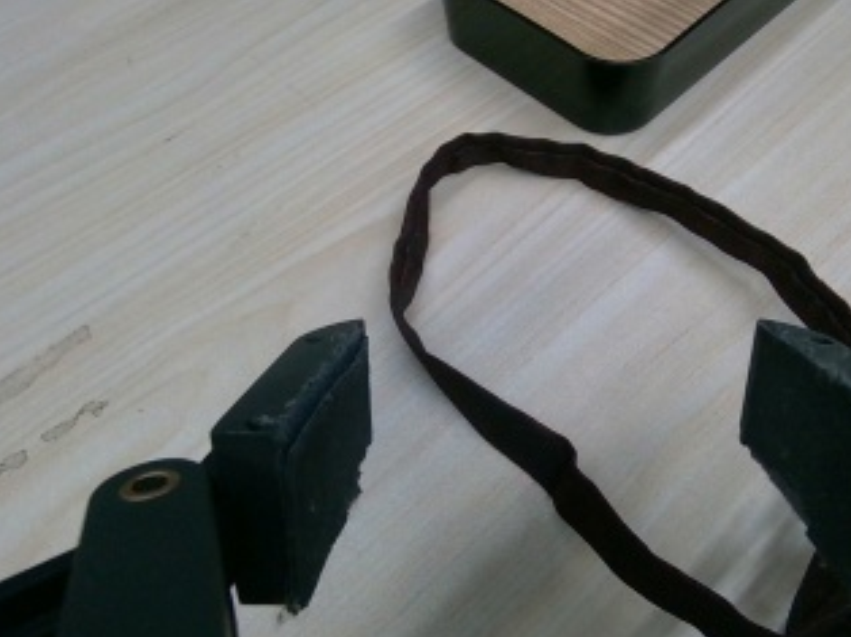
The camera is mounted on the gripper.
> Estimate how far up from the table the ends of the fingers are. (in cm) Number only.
5.0
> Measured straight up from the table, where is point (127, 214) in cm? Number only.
0.0
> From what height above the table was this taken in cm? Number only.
15.5
